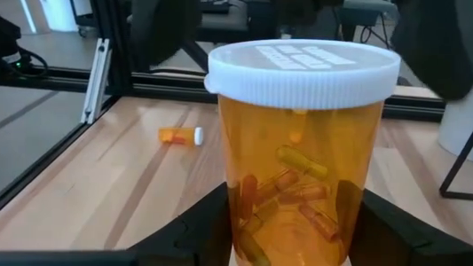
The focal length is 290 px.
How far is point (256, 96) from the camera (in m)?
0.063
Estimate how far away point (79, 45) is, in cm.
305.9
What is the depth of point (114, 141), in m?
0.438
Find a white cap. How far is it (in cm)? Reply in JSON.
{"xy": [295, 74], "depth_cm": 5.8}
